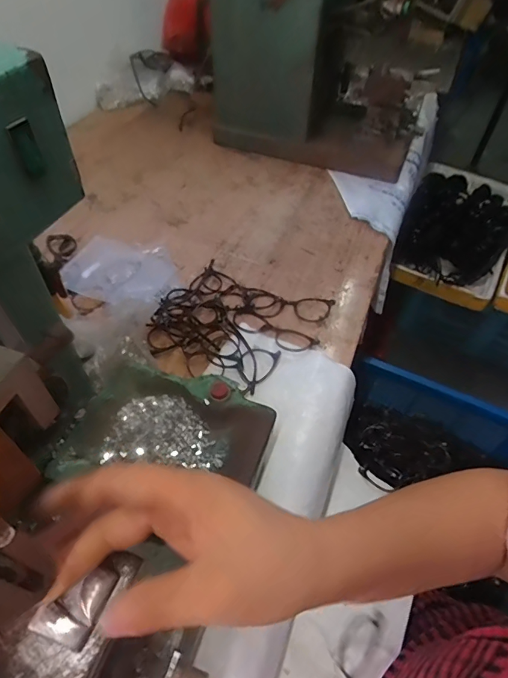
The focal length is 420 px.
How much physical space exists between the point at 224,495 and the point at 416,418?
138.2 cm

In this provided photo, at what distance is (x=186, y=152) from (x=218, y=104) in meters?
0.345

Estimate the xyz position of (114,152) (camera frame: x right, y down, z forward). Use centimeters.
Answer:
(-37.8, -50.6, 113.5)

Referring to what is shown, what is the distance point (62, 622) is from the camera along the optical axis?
23.2cm

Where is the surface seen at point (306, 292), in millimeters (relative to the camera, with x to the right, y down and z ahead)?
(107, -94, 850)

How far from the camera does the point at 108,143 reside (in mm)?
1151

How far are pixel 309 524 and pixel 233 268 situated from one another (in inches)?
26.06

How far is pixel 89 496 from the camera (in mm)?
209

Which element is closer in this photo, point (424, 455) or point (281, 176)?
point (424, 455)

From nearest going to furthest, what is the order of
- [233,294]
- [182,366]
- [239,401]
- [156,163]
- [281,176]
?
[239,401]
[182,366]
[233,294]
[156,163]
[281,176]

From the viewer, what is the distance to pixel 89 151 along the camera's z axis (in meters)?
1.095

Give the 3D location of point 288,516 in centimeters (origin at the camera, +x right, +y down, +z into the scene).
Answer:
(1.9, 9.5, 22.4)

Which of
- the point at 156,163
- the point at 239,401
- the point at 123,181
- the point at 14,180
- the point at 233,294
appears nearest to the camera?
the point at 14,180

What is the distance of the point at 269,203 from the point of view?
119.3 centimetres

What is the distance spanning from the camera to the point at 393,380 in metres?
1.383

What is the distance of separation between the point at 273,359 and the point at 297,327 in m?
0.114

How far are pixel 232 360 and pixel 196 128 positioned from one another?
1.122 metres

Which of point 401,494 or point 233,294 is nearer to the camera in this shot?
point 401,494

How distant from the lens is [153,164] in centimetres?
115.6

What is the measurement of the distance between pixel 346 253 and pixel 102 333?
65.4 centimetres

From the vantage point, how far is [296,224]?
3.670 feet

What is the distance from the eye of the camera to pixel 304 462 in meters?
0.527

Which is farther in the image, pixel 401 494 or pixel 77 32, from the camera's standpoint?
pixel 77 32
